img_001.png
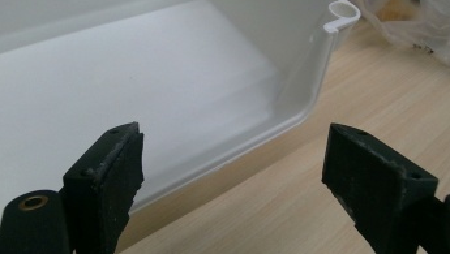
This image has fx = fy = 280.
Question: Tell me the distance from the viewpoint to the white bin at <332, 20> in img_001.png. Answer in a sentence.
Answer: I'd estimate 18.3 cm.

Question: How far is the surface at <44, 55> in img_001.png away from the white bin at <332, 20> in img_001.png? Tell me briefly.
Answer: 22.6 cm or so.

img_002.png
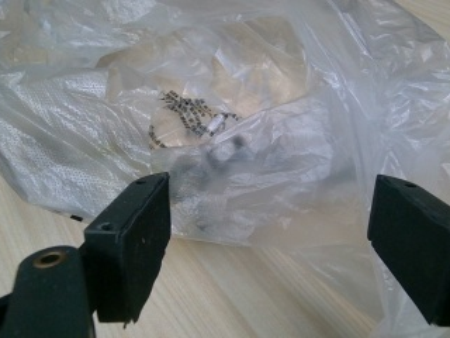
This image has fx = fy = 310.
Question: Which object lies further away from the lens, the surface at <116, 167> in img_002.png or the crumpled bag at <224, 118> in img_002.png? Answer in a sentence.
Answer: The crumpled bag at <224, 118> in img_002.png is the more distant one.

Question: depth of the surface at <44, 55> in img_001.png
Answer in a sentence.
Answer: The depth is 23.0 cm.

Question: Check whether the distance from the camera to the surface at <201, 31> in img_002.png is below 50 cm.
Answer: yes

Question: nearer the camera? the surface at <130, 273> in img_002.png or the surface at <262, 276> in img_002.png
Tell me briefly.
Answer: The surface at <130, 273> in img_002.png, I think.

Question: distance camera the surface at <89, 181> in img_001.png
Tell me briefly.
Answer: 6.4 cm.

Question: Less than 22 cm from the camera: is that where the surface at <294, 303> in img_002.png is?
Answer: yes

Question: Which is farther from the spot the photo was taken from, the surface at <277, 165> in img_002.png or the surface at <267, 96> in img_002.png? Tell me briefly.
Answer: the surface at <267, 96> in img_002.png

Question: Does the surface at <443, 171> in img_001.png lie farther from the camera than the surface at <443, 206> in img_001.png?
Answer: yes

